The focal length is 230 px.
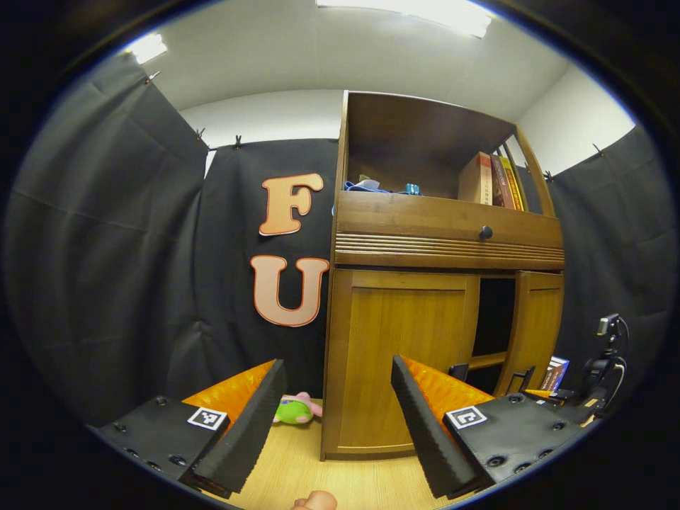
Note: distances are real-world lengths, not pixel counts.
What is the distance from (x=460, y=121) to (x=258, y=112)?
6.452 feet

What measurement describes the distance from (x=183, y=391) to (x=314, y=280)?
2.516 ft

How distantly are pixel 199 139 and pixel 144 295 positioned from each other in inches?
34.83

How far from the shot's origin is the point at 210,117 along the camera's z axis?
1745mm

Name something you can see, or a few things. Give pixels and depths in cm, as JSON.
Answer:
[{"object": "shoe cabinet", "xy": [444, 241], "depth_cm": 36.9}]

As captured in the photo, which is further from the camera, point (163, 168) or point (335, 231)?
point (163, 168)

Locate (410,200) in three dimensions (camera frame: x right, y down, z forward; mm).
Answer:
(128, -112, 387)

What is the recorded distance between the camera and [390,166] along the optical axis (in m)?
0.801

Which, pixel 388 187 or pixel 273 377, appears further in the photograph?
pixel 388 187

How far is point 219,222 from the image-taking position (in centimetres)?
88.5

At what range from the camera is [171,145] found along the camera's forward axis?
64.5cm

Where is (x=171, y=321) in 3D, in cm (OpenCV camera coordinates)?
(-62.9, 28.2, 63.7)

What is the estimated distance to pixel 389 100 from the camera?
53.9 centimetres

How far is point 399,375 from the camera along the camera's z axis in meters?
0.125

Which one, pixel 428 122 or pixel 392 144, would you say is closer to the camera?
pixel 428 122

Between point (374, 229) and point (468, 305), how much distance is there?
236 millimetres

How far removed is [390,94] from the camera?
0.518 metres

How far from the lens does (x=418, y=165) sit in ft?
2.606
